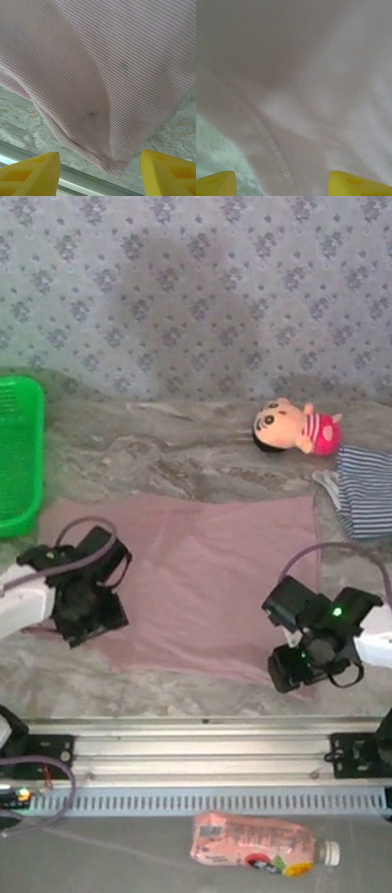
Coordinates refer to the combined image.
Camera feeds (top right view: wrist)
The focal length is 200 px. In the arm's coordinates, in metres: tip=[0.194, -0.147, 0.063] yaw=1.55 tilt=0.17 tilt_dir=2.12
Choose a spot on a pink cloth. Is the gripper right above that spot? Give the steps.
Pink cloth: at (292, 152)
Where the gripper would land: (271, 130)
Gap right in the image ~ 0.016 m
Gap up in the image ~ -0.021 m
Image right, in the arm's axes = (cos(yaw), sin(yaw)) = (cos(1.55), sin(1.55)) = (0.021, 1.000)
Image up, in the arm's axes = (-sin(yaw), cos(yaw)) = (-1.000, 0.021)
Move = gap right * image right + gap up * image up = 0.016 * (0.021, 1.000) + (-0.021) * (-1.000, 0.021) = (0.021, 0.016) m
New position = tip + move = (0.194, -0.147) + (0.021, 0.016) = (0.215, -0.131) m
Length of the move = sqrt(0.021**2 + 0.016**2) = 0.026 m
Lined up (within 0.02 m)? 0.026 >= 0.02, so no
